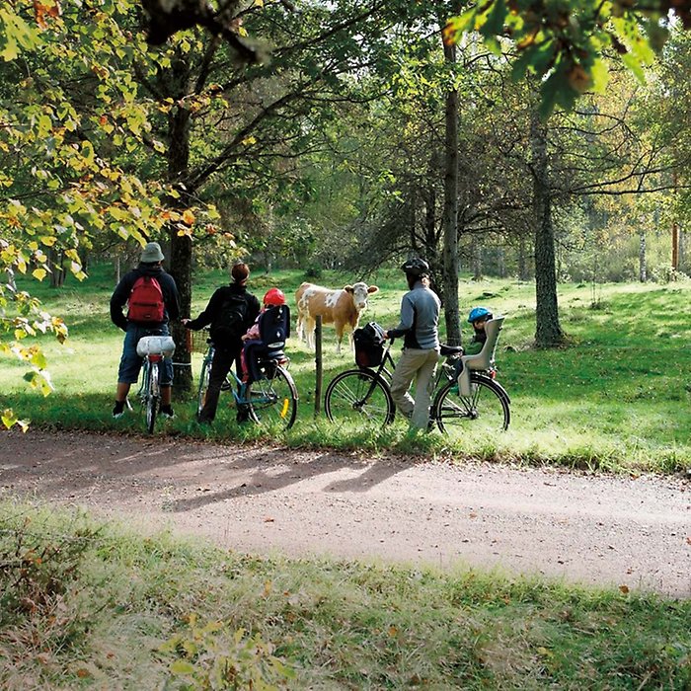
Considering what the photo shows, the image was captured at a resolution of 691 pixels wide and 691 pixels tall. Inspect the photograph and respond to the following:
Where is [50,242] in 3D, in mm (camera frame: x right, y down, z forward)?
(-1963, -687, 5148)

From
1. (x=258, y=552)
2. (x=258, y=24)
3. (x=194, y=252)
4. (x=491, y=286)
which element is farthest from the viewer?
(x=491, y=286)

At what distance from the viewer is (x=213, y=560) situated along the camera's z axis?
550 centimetres

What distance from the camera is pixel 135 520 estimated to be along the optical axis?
6.39m

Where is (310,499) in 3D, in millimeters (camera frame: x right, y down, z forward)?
(-331, 1459, 7297)

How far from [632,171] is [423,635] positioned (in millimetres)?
18972

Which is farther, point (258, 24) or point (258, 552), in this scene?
point (258, 24)

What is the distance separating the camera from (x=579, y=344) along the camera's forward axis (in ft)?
67.9

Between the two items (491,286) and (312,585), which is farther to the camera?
(491,286)

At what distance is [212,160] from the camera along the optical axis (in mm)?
12312

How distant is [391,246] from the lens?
80.6 ft

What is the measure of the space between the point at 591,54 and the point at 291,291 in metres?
36.1

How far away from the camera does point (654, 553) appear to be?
19.6ft

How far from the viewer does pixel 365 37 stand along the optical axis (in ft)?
35.7

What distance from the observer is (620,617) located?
4672 mm

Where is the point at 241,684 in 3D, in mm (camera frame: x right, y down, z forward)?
(-475, 1545, 3521)

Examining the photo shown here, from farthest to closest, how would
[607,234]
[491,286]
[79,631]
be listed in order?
[607,234]
[491,286]
[79,631]

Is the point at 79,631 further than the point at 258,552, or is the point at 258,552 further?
the point at 258,552

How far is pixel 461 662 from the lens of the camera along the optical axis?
4152 millimetres

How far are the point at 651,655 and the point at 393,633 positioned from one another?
1.39 metres

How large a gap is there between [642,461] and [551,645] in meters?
4.59

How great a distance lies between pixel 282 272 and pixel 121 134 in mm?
43515

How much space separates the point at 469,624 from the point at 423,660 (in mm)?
455
